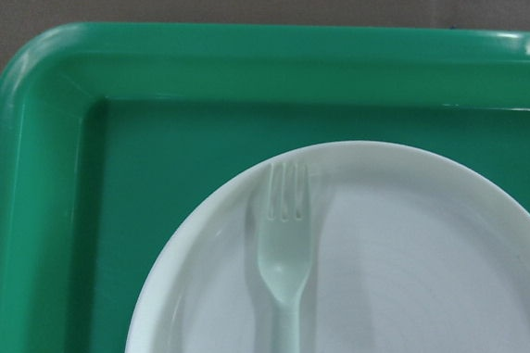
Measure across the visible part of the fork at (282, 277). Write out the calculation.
Real size ≈ 2.0 cm
Edge pixels: (261, 277), (308, 277)
Size in pixels = 308 - 261 = 47 px
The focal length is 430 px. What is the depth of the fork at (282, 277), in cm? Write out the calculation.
Distance = focal length * real size / size in pixels = 430 * 2.0 / 47 = 18.3 cm
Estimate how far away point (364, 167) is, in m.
0.185
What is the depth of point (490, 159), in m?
0.197
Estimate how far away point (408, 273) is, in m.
0.186
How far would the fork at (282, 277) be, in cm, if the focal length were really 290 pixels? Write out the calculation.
Distance = focal length * real size / size in pixels = 290 * 2.0 / 47 = 12.3 cm
